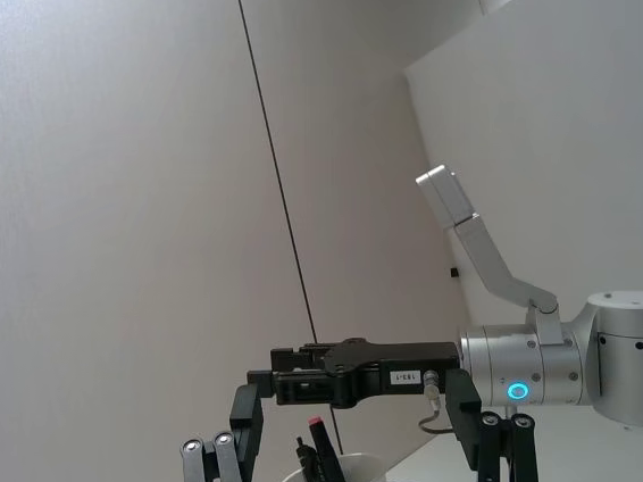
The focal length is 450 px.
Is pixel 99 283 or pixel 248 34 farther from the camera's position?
pixel 248 34

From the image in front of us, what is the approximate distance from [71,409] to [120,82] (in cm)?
33.7

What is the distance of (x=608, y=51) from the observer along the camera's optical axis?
64.1 centimetres

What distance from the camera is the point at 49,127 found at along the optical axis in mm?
432

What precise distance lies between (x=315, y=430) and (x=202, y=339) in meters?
0.16

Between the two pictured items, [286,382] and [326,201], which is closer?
[286,382]

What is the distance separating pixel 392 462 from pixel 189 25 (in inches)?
25.66

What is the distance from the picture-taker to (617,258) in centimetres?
65.4

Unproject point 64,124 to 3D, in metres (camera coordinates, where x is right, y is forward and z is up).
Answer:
(-0.251, 0.442, 0.114)

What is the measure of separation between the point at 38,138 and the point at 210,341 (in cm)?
25.8

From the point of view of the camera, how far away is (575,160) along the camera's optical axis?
2.249ft

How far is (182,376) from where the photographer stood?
17.87 inches

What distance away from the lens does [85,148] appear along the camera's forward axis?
0.45m

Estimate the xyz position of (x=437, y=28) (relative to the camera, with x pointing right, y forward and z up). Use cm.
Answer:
(28.5, 108.4, 51.8)

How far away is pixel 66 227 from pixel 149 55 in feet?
0.78

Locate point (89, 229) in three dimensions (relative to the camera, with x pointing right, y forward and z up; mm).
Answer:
(-222, 432, 11)

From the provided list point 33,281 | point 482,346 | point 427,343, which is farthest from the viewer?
point 33,281

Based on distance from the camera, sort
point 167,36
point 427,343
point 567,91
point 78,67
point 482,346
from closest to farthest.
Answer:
point 482,346
point 427,343
point 78,67
point 167,36
point 567,91

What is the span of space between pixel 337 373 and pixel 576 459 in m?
0.40

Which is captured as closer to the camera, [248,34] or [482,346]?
[482,346]

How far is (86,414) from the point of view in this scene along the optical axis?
38.8 cm

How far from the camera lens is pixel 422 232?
83.2cm

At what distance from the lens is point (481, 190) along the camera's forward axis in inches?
31.69
